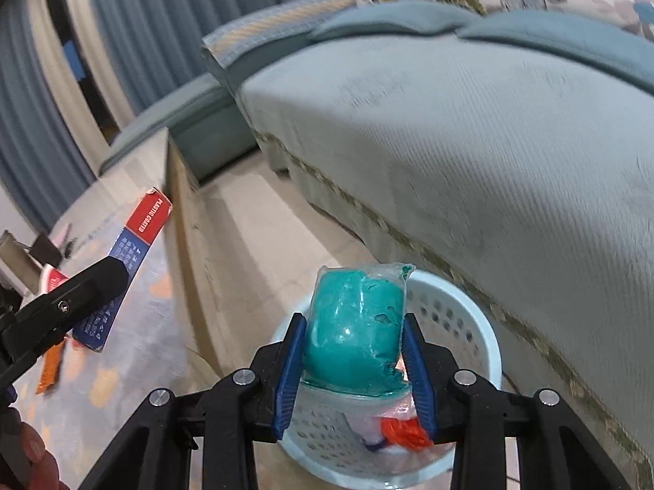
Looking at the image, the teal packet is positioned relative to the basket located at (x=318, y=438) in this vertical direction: up.
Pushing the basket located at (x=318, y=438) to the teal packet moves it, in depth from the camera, closer
